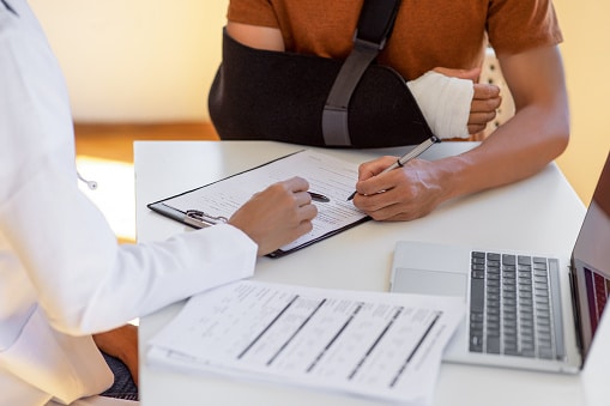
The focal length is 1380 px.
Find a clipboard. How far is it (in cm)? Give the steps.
Location: (264, 176)
Edge pixels: (146, 205), (352, 191)
Apparent size = sqrt((352 - 146)^2 + (205 - 191)^2) = 206 px
Actual size: about 29.7 cm
Distance from the camera = focal length * actual size / apparent size = 1380 * 29.7 / 206 = 199.0 cm
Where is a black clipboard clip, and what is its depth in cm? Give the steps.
Location: (203, 219)
Edge pixels: (185, 217), (228, 220)
Apparent size = sqrt((228 - 185)^2 + (220 - 217)^2) = 43 px
Actual size: about 5.9 cm
Distance from the camera = focal length * actual size / apparent size = 1380 * 5.9 / 43 = 189.3 cm
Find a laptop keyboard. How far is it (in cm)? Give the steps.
Location: (514, 305)
Edge pixels: (494, 253), (536, 357)
Apparent size = sqrt((536 - 494)^2 + (357 - 253)^2) = 112 px
Actual size: about 13.7 cm
Distance from the camera = focal length * actual size / apparent size = 1380 * 13.7 / 112 = 168.8 cm
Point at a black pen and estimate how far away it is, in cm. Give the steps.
Location: (408, 157)
Edge pixels: (348, 198), (438, 137)
Apparent size = sqrt((438 - 348)^2 + (198 - 137)^2) = 109 px
Actual size: about 15.7 cm
Distance from the camera = focal length * actual size / apparent size = 1380 * 15.7 / 109 = 198.8 cm
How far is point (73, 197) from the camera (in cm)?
155.1
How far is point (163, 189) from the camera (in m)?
2.002
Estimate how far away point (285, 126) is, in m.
2.181
